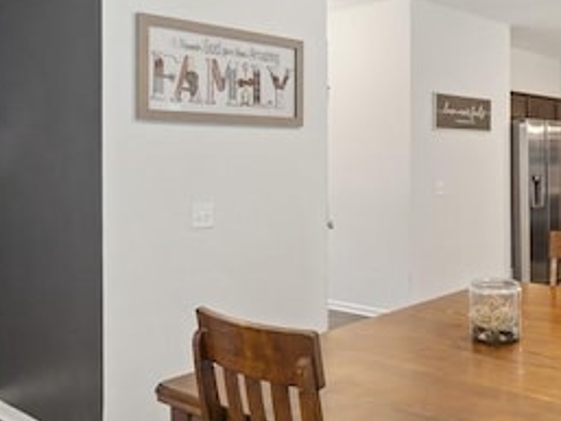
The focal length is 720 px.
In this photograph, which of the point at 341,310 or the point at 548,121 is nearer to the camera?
the point at 341,310

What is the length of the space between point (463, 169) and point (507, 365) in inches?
168

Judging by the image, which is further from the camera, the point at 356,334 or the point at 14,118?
the point at 14,118

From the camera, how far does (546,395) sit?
162 centimetres

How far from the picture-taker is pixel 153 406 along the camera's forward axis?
10.9ft

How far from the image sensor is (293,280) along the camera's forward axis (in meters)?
3.82

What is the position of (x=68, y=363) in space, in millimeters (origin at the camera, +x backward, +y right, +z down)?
(-3344, -911, 676)

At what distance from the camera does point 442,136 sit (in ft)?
18.9

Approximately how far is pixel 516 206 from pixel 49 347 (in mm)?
4574

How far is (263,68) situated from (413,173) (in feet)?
7.22

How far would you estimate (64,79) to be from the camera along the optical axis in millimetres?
3320

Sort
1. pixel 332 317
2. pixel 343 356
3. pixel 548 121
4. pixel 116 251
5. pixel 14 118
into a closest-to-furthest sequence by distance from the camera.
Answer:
pixel 343 356
pixel 116 251
pixel 14 118
pixel 332 317
pixel 548 121

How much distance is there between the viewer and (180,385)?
1853 millimetres

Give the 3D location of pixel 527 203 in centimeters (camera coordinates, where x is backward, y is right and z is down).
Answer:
(-659, 236, -6)

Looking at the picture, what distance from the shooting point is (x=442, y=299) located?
2734 mm

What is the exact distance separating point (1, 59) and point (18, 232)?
86 centimetres

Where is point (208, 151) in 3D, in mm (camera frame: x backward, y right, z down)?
(-3448, -318, -273)

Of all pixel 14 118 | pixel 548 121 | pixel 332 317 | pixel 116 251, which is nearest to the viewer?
pixel 116 251

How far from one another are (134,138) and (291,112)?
0.89 m

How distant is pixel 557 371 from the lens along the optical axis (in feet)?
5.88

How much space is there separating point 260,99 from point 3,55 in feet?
4.20

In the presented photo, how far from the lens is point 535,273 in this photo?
6.60m

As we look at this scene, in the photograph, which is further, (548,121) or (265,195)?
(548,121)
